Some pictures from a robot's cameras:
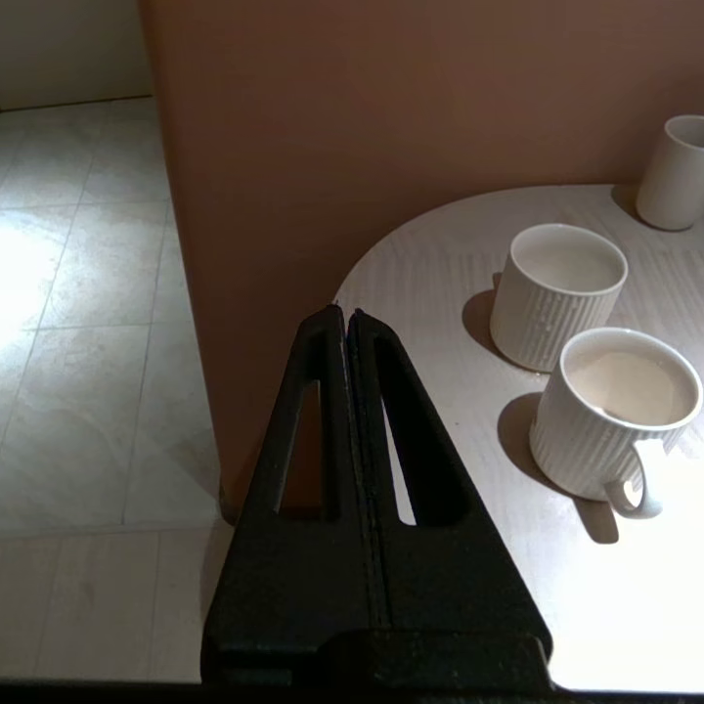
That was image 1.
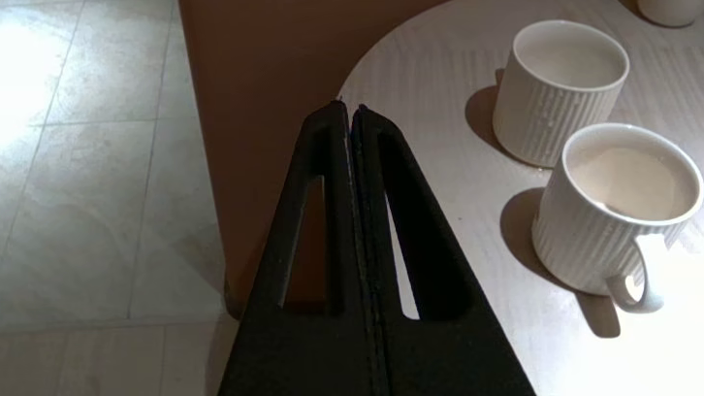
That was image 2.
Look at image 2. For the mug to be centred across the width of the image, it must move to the left.
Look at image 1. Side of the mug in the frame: right.
